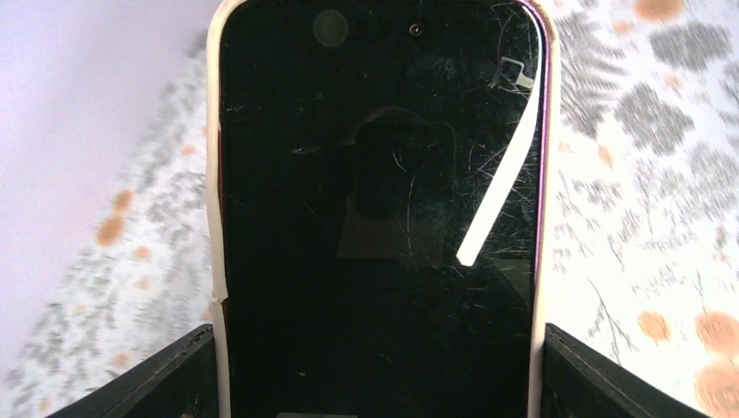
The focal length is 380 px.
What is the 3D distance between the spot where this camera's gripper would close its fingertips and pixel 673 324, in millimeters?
284

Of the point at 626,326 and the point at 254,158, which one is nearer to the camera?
the point at 254,158

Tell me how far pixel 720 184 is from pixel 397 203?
1.149ft

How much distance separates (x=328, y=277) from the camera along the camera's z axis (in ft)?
0.272

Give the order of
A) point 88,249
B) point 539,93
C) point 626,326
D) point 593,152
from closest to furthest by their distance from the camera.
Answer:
point 539,93 < point 626,326 < point 593,152 < point 88,249

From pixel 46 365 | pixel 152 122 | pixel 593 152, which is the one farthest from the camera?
pixel 152 122

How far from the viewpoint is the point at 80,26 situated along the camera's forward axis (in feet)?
1.409

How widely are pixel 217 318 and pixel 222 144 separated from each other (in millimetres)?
39

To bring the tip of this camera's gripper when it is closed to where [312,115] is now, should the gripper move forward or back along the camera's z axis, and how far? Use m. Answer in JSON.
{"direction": "back", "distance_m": 0.017}

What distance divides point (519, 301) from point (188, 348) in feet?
0.232

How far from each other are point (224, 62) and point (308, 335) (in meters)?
0.061

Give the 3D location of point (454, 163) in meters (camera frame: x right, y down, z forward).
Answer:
(0.018, -0.009, 0.079)

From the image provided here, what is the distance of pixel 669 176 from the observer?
12.25 inches

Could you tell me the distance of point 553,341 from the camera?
0.080m

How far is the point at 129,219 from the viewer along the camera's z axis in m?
0.462

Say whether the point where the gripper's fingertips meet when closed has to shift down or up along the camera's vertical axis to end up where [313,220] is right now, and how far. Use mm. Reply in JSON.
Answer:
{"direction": "up", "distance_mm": 32}

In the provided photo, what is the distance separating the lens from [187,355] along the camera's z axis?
0.074 metres

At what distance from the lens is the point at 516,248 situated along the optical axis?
81 mm

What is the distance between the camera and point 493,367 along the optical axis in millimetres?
84

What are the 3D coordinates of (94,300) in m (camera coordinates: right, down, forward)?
(-0.317, 0.106, 0.428)

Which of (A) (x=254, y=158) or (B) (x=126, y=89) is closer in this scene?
(A) (x=254, y=158)

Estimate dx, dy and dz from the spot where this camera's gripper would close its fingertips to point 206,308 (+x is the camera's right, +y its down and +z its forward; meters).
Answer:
(-0.170, 0.068, 0.288)

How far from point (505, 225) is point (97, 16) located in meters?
0.557

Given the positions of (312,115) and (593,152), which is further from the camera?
(593,152)

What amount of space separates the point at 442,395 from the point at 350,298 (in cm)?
3.1

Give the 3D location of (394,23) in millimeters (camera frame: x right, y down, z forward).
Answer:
(5, -37, 76)

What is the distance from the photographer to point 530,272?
0.269 feet
